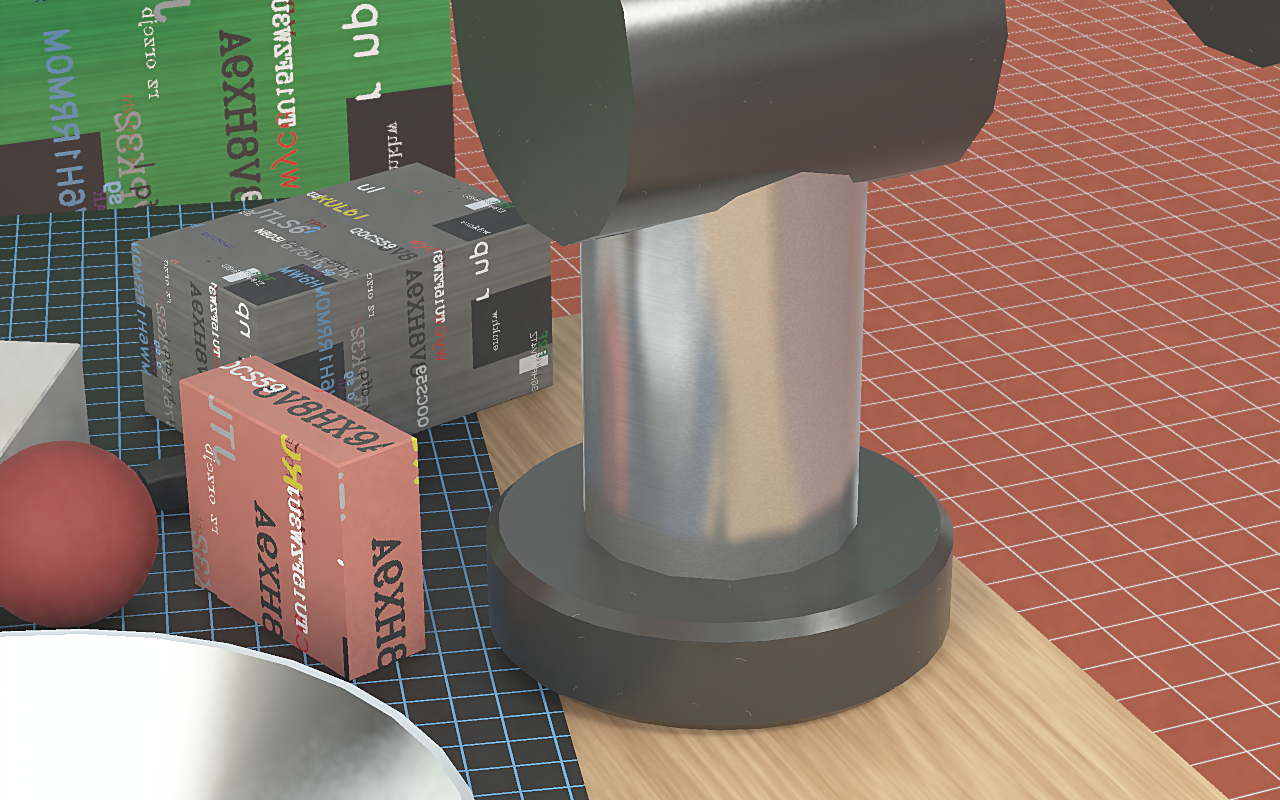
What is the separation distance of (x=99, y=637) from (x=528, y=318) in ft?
0.910

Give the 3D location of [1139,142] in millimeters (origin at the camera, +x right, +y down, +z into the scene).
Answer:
(544, -281, 3083)

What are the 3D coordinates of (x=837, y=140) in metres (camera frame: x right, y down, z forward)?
(0.053, -0.070, 0.763)

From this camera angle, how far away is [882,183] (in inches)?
116.93

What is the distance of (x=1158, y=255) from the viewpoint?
2.782m

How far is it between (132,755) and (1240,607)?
149.0 cm

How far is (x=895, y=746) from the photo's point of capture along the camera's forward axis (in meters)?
0.802

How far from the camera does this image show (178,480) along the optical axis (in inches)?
36.70

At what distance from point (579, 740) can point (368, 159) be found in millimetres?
582

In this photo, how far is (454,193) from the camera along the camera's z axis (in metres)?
1.021

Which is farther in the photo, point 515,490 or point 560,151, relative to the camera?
point 515,490

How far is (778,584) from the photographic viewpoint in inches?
32.07

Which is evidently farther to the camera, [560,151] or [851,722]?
[851,722]

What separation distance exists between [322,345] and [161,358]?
0.071 m

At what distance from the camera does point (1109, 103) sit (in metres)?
3.203

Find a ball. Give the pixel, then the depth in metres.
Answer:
(72, 534), 0.832 metres

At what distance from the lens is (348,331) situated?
37.57 inches

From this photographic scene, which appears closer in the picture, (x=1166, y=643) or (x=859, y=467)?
(x=859, y=467)
